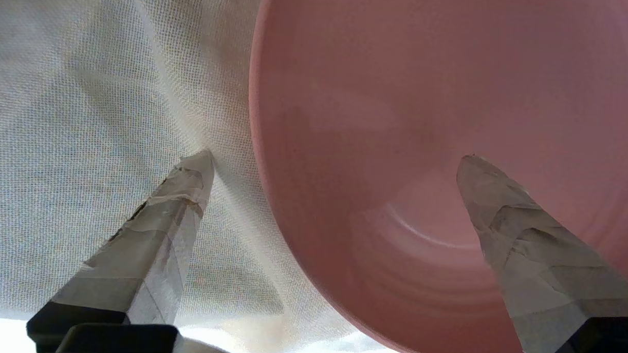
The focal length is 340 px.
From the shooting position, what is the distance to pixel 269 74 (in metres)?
0.113

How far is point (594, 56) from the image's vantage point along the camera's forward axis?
0.153 m

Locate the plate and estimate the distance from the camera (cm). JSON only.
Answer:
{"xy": [417, 122], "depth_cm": 14.1}

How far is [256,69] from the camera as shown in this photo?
0.109 metres

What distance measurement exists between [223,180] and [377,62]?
76 mm

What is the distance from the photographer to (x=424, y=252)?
0.146 m

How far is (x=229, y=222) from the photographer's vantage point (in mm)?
134

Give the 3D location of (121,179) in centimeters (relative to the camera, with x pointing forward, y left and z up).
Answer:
(12.4, 7.3, -0.1)

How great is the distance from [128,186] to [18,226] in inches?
1.59

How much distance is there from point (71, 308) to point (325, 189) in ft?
0.287

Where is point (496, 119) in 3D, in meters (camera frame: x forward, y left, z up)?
(0.151, -0.083, 0.026)

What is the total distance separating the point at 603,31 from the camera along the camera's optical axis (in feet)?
0.497

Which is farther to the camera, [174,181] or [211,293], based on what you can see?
[211,293]

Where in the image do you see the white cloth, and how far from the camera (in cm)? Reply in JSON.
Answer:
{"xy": [82, 122], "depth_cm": 11.7}

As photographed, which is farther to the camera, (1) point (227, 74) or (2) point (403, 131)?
(2) point (403, 131)

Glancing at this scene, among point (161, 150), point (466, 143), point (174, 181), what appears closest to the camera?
point (174, 181)

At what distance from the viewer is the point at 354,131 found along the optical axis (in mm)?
135

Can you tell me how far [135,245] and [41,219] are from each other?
6.8cm

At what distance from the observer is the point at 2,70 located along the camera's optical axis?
0.349 feet
